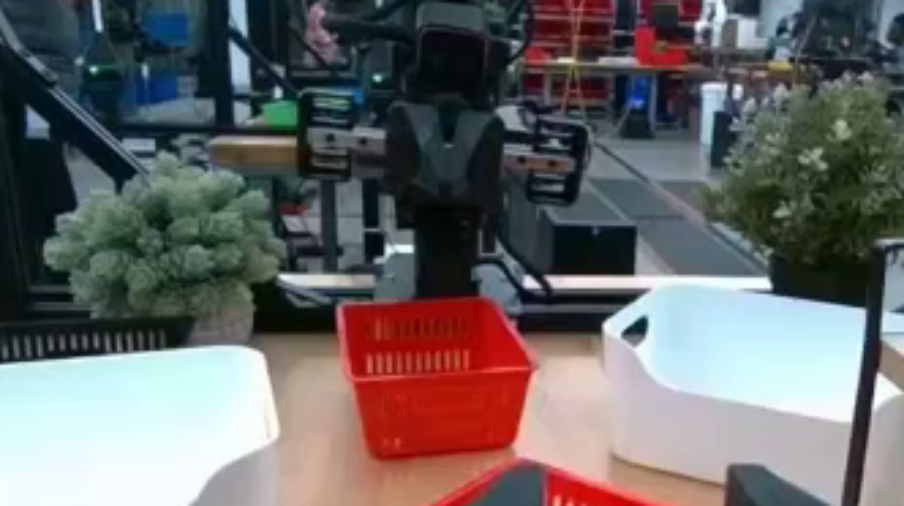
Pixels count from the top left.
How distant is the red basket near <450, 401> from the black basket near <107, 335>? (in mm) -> About 260 mm, straight-line.
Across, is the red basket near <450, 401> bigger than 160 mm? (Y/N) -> N
